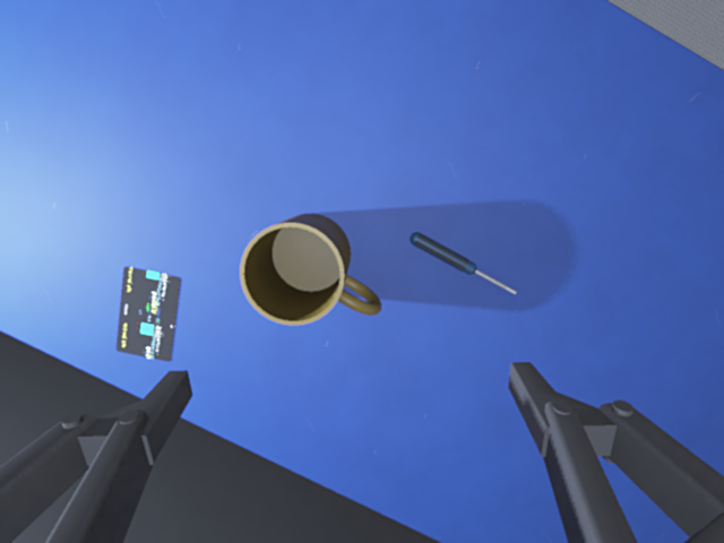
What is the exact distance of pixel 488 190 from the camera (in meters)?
0.387

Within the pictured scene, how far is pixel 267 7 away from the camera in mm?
362

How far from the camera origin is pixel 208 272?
0.408 meters

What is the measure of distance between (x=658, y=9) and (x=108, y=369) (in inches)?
56.78

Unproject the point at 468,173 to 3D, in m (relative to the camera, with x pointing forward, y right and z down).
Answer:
(0.384, 0.093, -0.085)

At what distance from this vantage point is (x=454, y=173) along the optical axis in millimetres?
385

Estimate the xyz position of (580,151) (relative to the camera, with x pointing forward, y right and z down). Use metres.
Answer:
(0.378, 0.188, -0.103)

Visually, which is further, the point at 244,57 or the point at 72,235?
the point at 72,235

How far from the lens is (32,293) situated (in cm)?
41.7

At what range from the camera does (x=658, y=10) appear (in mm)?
1126

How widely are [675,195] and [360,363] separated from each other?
31.8 centimetres

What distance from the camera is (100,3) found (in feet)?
1.198

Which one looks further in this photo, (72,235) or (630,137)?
(72,235)

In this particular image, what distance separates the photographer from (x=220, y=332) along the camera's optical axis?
42.0 centimetres

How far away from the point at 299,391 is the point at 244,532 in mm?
445

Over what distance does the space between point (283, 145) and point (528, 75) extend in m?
0.215

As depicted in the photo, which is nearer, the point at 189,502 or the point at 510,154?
the point at 510,154
